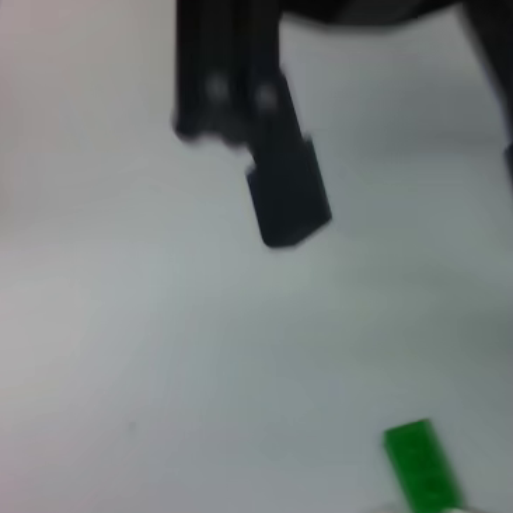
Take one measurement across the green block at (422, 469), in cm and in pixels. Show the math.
Real size: about 1.8 cm
Edges: (398, 480), (446, 460)
Apparent size = sqrt((446 - 398)^2 + (480 - 460)^2) = 52 px
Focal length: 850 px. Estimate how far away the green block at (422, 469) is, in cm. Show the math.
Distance from the camera = focal length * real size / apparent size = 850 * 1.8 / 52 = 29.4 cm
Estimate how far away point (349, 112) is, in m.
0.37
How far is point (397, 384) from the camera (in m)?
0.29
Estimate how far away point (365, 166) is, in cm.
35.1
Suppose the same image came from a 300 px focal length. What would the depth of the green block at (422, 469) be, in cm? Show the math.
Distance from the camera = focal length * real size / apparent size = 300 * 1.8 / 52 = 10.4 cm
